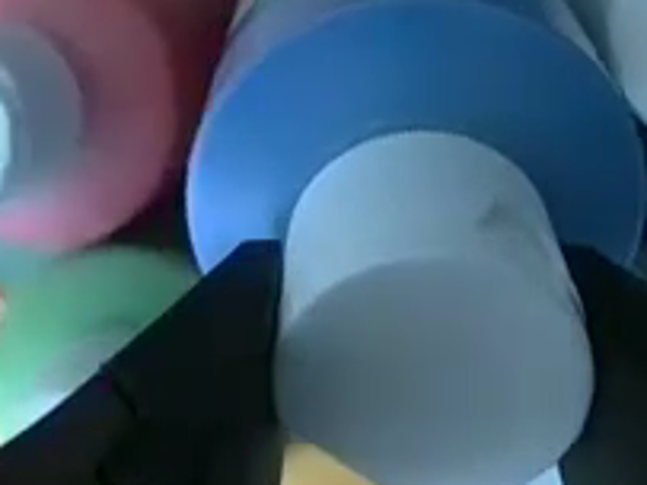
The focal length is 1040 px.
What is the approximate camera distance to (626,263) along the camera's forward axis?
0.106 metres

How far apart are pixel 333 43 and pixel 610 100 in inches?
1.11

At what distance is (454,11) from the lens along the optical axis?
0.100m

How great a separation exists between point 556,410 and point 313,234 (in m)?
0.025

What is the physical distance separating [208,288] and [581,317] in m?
0.034

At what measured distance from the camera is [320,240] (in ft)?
0.295

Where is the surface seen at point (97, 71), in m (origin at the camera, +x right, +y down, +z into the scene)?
(-0.032, -0.024, 0.142)

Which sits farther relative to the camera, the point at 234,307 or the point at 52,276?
the point at 52,276

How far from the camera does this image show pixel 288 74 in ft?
0.335

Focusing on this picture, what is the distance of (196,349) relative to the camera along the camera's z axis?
83 millimetres

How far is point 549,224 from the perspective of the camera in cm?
10.4

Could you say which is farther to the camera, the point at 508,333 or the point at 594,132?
the point at 594,132

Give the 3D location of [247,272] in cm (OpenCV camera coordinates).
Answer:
(-0.7, 0.3, 10.0)

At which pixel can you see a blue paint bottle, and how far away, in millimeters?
(396, 30), 100 millimeters

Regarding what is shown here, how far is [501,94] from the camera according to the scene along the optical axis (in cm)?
10.1

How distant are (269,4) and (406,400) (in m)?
0.053

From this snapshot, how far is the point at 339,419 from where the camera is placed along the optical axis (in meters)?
0.087
